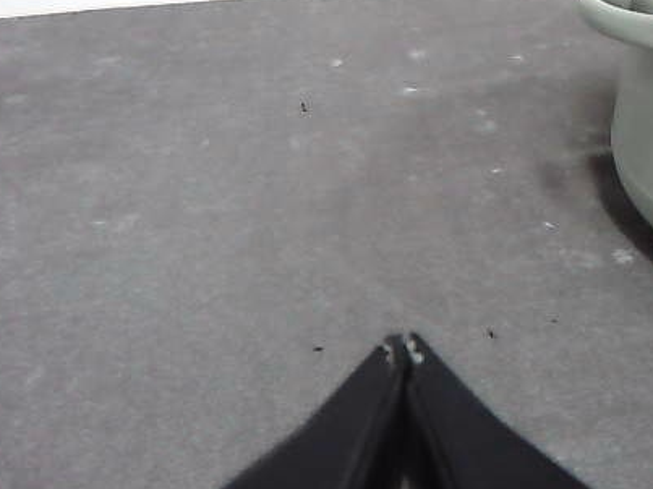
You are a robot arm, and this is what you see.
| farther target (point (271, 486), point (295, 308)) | point (295, 308) |
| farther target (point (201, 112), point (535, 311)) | point (201, 112) |
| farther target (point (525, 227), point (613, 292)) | point (525, 227) |
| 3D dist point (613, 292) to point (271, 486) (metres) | 0.270 |
